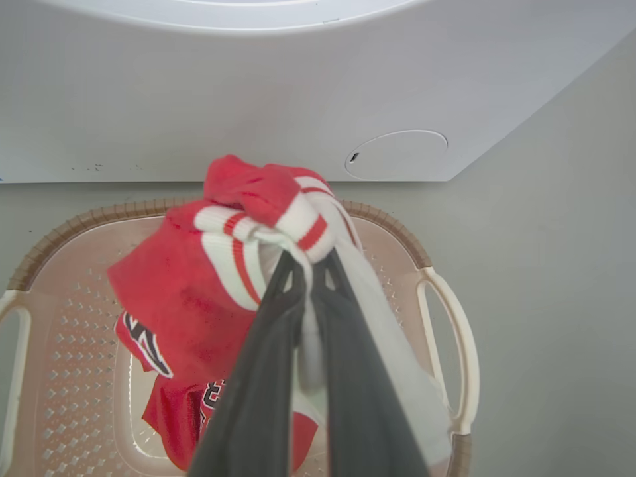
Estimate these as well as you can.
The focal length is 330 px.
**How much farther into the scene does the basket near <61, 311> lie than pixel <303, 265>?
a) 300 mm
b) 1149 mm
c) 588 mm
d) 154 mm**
d)

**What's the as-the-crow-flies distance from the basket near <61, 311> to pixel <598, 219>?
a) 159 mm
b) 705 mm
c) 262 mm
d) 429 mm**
b)

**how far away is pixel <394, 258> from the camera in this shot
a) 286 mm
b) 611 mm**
a)

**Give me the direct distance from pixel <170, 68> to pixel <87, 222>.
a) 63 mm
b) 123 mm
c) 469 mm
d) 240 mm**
b)

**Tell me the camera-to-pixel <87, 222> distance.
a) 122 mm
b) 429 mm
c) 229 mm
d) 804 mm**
c)

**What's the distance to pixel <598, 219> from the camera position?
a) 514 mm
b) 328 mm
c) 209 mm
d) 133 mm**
a)

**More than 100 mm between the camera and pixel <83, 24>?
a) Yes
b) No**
a)

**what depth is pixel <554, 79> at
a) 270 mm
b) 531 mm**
a)

